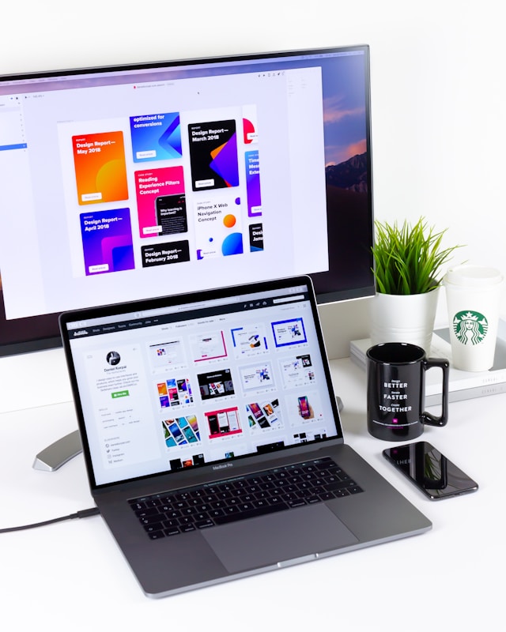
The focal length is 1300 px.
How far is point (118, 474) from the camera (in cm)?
146.5
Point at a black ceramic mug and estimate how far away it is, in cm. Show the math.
Pixel: (401, 391)
Edges: (400, 440), (401, 342)
Apparent size = √((401 - 400)² + (440 - 342)²) = 98 px
Real size ≈ 11.8 cm
Depth = focal length × real size / apparent size = 1300 × 11.8 / 98 = 156.5 cm
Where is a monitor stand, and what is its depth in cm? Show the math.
Pixel: (73, 448)
Edges: (35, 457), (341, 400)
Apparent size = √((341 - 35)² + (457 - 400)²) = 311 px
Real size ≈ 37.5 cm
Depth = focal length × real size / apparent size = 1300 × 37.5 / 311 = 156.8 cm
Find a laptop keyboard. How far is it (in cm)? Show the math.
Pixel: (243, 497)
Edges: (138, 517), (349, 476)
Apparent size = √((349 - 138)² + (517 - 476)²) = 215 px
Real size ≈ 23.9 cm
Depth = focal length × real size / apparent size = 1300 × 23.9 / 215 = 144.5 cm
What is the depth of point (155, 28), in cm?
163.0
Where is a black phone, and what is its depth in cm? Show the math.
Pixel: (430, 470)
Edges: (387, 448), (475, 490)
Apparent size = √((475 - 387)² + (490 - 448)²) = 98 px
Real size ≈ 11.2 cm
Depth = focal length × real size / apparent size = 1300 × 11.2 / 98 = 148.6 cm
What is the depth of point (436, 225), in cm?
185.0
